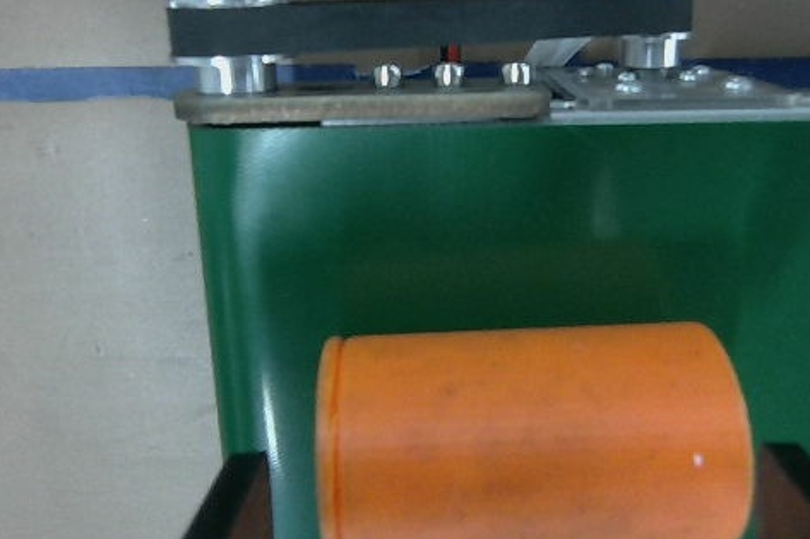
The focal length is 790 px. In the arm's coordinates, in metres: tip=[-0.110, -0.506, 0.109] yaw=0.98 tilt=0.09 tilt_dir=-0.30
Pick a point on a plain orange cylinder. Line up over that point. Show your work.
Plain orange cylinder: pixel (574, 442)
Spot straight below the gripper: (506, 465)
Error right in the image: about 0.013 m
Error up in the image: about 0.008 m
Image right, in the arm's axes = (cos(yaw), sin(yaw)) = (cos(0.98), sin(0.98)) = (0.557, 0.830)
Image up, in the arm's axes = (-sin(yaw), cos(yaw)) = (-0.830, 0.557)
Move = error right * image right + error up * image up = 0.013 * (0.557, 0.830) + 0.008 * (-0.830, 0.557) = (0.001, 0.015) m
Target = tip + move = (-0.110, -0.506) + (0.001, 0.015) = (-0.109, -0.491) m
Length of the move = sqrt(0.001^2 + 0.015^2) = 0.015 m
Already lined up (within 0.02 m)? 0.015 < 0.02, so yes
